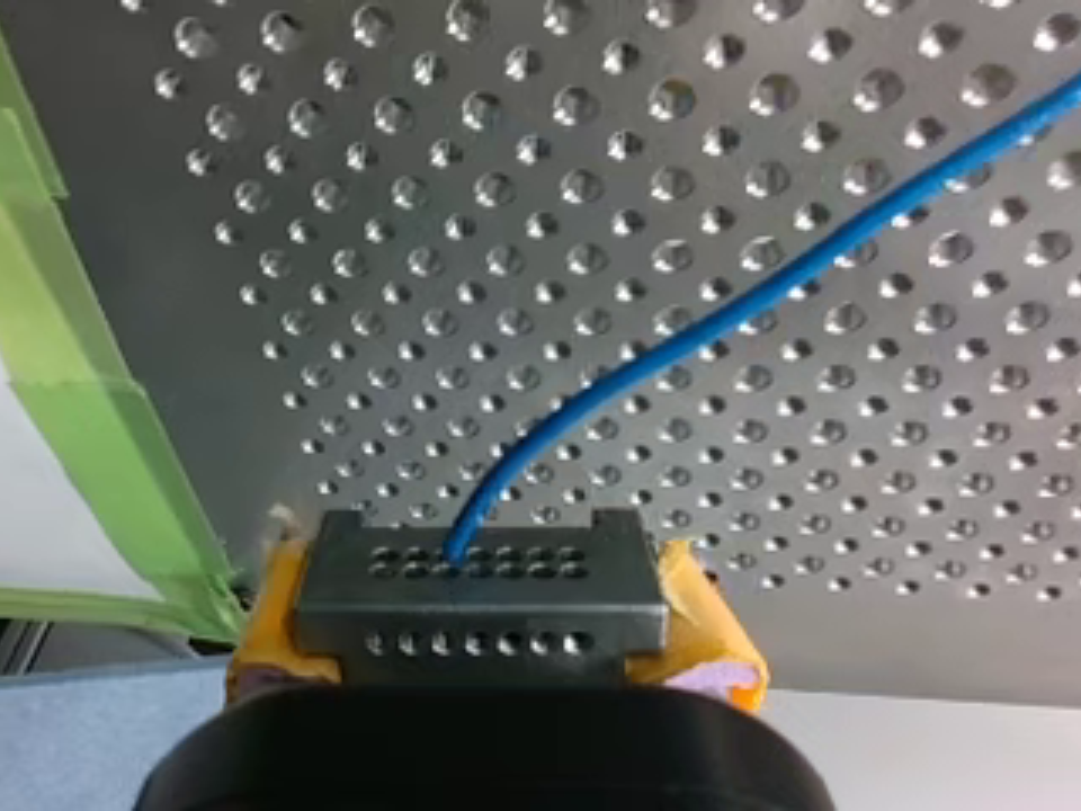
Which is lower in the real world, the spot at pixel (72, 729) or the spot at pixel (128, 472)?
spot at pixel (128, 472)

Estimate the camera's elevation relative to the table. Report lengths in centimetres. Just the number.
20.0

